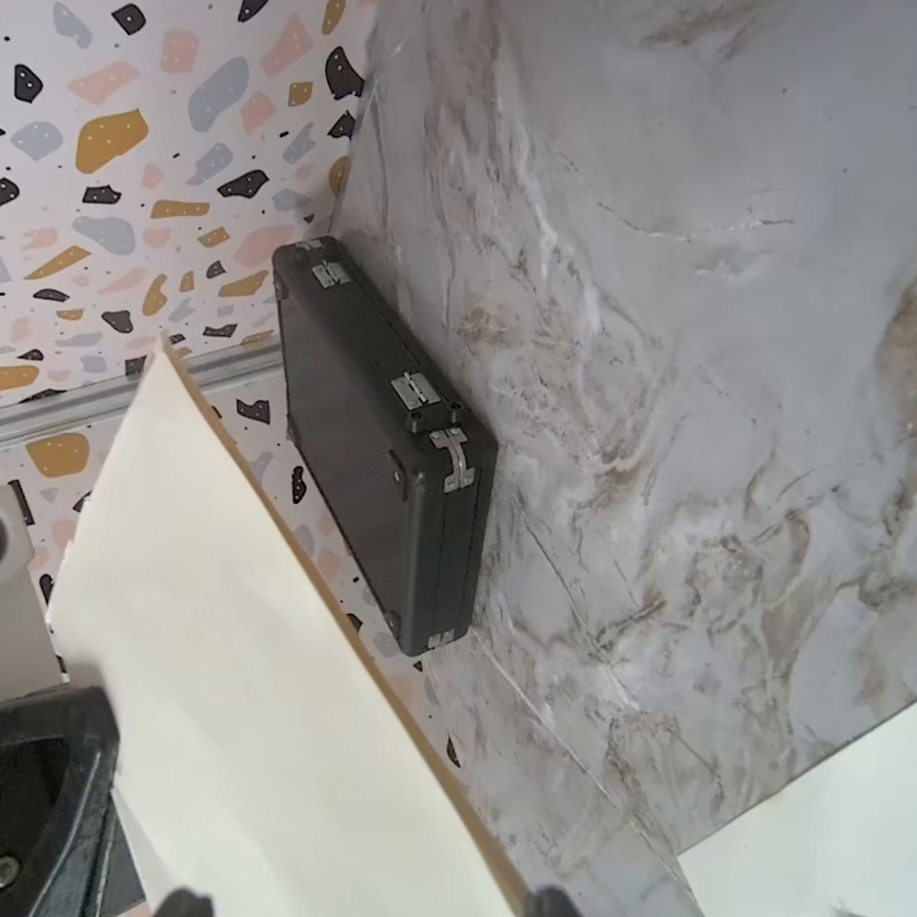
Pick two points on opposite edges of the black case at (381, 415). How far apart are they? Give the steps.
Actual size ≈ 31.8 cm
Opposite edges: (293, 244), (475, 597)
Apparent size = √((475 − 293)² + (597 − 244)²) = 397 px
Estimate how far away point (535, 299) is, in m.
0.39
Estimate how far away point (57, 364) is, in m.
0.76
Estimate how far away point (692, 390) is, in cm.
30.6
